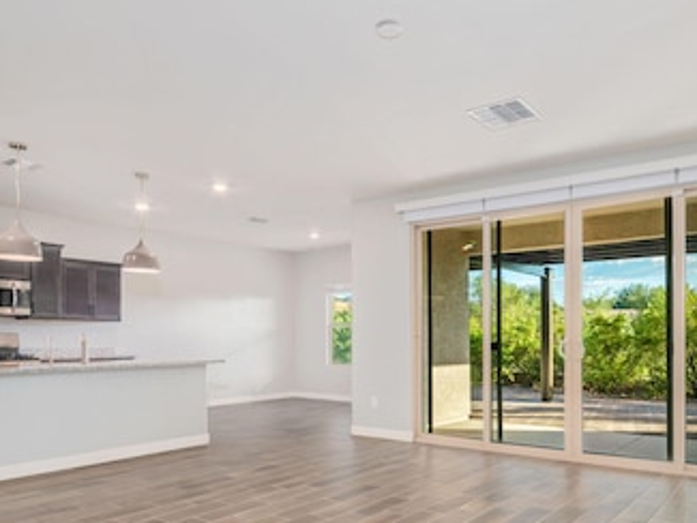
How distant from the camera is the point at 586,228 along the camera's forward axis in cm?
557

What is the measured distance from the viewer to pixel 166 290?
9326 mm

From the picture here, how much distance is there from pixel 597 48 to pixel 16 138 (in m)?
4.37

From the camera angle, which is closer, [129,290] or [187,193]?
[187,193]

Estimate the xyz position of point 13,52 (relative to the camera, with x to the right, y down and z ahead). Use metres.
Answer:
(-1.92, -1.17, 3.55)

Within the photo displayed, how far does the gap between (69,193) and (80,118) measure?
2539 millimetres

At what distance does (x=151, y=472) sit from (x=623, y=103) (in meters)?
4.62

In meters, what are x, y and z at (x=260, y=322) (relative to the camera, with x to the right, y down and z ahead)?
(-1.60, 1.15, 10.78)

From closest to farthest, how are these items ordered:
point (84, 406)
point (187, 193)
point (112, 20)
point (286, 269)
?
1. point (112, 20)
2. point (84, 406)
3. point (187, 193)
4. point (286, 269)

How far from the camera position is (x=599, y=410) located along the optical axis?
5376mm

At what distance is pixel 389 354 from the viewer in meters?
6.62

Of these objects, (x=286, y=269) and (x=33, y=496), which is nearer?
(x=33, y=496)

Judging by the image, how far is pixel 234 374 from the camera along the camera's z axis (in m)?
10.2

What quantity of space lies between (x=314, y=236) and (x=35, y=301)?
4204mm

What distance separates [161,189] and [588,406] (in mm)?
4890

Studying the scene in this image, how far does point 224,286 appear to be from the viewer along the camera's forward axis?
10.2 meters

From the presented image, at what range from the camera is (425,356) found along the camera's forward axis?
649 centimetres

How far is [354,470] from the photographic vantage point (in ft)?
16.3

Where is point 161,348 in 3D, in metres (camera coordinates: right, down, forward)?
(-2.90, 1.38, 9.17)

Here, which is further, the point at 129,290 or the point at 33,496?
the point at 129,290

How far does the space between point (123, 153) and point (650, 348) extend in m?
4.93

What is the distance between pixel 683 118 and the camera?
4.59 meters

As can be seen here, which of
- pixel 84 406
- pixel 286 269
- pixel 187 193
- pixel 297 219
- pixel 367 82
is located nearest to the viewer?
pixel 367 82
